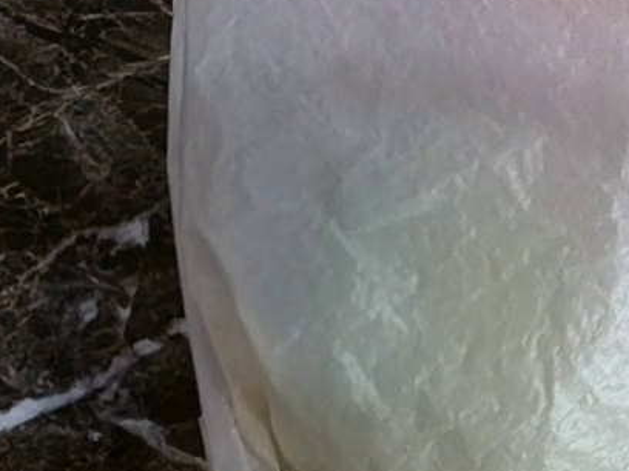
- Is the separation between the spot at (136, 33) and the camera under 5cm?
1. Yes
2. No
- 2. No
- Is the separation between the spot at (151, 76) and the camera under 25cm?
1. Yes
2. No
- 1. Yes
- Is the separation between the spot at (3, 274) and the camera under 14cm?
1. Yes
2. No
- 1. Yes
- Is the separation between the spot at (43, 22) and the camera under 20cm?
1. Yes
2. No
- 1. Yes
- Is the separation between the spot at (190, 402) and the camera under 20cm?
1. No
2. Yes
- 2. Yes
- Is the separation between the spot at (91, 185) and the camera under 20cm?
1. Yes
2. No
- 1. Yes
